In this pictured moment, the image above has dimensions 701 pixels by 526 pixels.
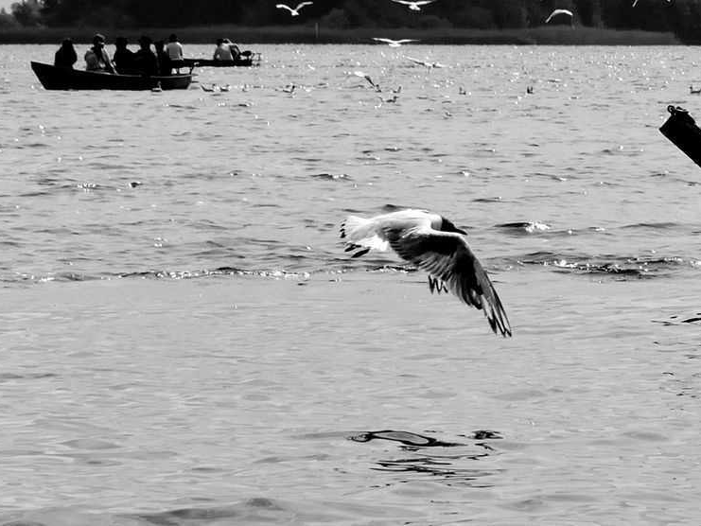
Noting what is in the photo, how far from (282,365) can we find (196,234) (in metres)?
8.54

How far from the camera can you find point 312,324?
44.7 feet

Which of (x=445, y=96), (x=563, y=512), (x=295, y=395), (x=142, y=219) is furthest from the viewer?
(x=445, y=96)

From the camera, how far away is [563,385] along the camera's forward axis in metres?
11.2

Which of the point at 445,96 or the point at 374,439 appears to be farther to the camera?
the point at 445,96

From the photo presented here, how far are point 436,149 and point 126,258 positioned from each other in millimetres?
18728

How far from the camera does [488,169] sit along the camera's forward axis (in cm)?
3066

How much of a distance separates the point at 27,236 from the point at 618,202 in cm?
894

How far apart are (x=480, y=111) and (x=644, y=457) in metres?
46.3

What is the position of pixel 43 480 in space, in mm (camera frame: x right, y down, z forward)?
(-1488, 1055, 8587)

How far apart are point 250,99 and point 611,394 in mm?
50713

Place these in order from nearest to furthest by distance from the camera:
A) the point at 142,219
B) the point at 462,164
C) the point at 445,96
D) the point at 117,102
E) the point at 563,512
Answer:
the point at 563,512
the point at 142,219
the point at 462,164
the point at 117,102
the point at 445,96

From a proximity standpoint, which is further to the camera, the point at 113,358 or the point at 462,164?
the point at 462,164

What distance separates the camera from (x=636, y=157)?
3416cm

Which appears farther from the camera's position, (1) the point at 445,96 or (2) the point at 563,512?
(1) the point at 445,96

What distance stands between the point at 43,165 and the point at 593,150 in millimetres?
11649

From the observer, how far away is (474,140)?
39.4 m

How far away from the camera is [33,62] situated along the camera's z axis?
56901mm

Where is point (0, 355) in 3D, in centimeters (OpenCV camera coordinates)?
(-237, 62, 1195)

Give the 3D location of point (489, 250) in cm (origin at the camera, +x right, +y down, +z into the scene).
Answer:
(148, -14, 1909)

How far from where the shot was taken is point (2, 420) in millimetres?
9861

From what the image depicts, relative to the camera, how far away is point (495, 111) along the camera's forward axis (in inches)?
2175

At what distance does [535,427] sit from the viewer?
991 centimetres
